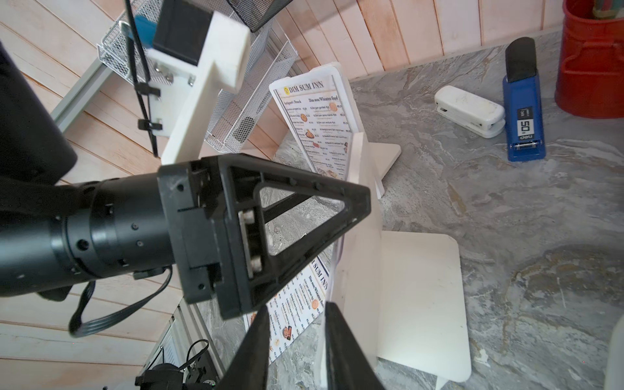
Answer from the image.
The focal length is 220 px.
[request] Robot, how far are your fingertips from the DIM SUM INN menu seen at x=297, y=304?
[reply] Approximately 32.7 cm.
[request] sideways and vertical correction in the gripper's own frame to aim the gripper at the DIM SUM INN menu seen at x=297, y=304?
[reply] You'd move 0.5 cm left and 25.5 cm down.
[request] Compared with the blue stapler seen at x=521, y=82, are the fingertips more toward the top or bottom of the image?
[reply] The fingertips are nearer the bottom of the image than the blue stapler seen at x=521, y=82.
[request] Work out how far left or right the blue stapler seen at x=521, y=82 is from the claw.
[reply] It's 27.7 cm right.
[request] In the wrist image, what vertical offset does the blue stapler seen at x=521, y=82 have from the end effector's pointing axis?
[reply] Nudge it 8.1 cm up.
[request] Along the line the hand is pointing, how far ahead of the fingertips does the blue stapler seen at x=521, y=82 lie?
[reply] Roughly 24.3 cm ahead of the tips.
